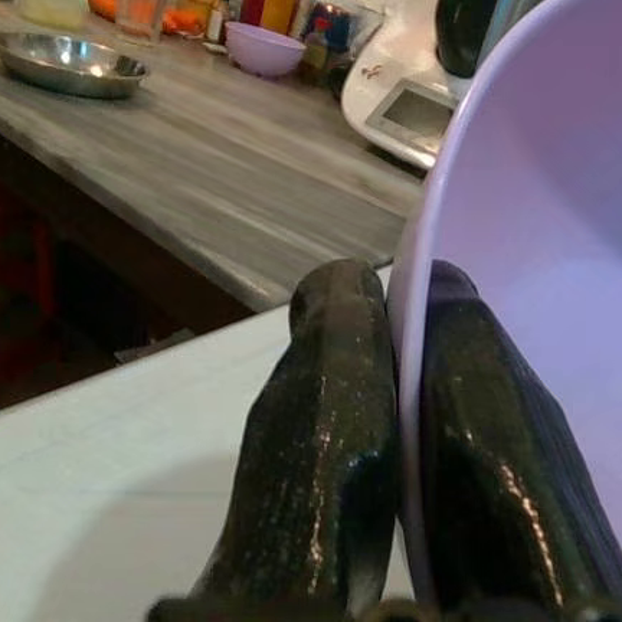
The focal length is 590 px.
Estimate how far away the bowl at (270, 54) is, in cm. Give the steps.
Physical span: about 12.3 cm
Opposite edges: (226, 40), (297, 64)
Span in the image = sqrt((297 - 226)^2 + (64 - 40)^2) = 75 px
Distance from the camera = focal length * physical span / span in the image = 590 * 12.3 / 75 = 96.8 cm
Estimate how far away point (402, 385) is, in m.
0.07
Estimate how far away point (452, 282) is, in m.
0.08
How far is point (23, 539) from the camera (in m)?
0.18
